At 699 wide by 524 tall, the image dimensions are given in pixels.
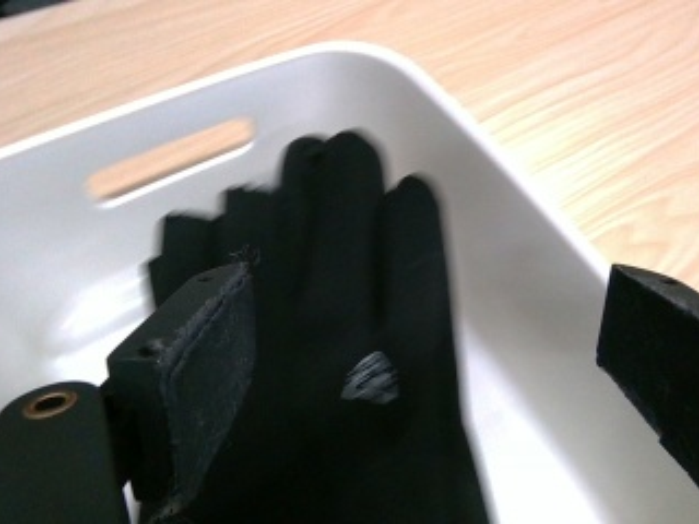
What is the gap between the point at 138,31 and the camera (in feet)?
1.09

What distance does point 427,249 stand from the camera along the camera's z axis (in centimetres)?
21.6

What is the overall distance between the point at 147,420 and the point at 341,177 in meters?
0.17

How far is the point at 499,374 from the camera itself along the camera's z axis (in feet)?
0.77

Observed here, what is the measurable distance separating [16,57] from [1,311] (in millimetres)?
192

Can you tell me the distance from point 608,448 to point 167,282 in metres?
0.22

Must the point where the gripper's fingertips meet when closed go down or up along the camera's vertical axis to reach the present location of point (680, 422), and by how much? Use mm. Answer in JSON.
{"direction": "down", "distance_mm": 19}

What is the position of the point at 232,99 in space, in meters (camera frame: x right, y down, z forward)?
(-0.047, -0.066, 0.197)

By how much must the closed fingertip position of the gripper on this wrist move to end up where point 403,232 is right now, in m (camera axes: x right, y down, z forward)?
(0.006, -0.021, 0.106)

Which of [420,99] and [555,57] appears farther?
[555,57]

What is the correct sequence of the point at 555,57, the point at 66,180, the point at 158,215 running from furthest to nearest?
the point at 555,57 > the point at 158,215 > the point at 66,180

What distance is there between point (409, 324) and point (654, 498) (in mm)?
125

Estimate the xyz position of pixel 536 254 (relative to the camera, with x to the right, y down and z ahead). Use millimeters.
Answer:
(74, -3, 183)

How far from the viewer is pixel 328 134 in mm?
237

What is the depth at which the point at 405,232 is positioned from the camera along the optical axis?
21.8 cm

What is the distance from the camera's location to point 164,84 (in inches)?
12.33

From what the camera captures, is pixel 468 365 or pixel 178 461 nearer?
pixel 178 461

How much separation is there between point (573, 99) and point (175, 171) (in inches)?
10.57

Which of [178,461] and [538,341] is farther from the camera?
[538,341]

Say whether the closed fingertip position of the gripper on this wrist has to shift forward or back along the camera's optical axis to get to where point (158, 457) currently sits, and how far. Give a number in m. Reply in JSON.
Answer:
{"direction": "back", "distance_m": 0.045}

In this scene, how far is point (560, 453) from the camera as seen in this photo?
0.713 feet

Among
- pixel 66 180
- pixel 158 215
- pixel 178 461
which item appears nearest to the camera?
pixel 178 461

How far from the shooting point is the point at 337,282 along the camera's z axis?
0.21 meters

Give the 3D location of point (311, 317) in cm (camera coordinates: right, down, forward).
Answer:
(-1.6, 2.4, 20.9)

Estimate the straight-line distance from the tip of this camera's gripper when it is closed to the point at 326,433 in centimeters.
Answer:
10.8

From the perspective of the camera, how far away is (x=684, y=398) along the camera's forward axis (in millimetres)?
72

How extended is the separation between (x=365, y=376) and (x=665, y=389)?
0.449 ft
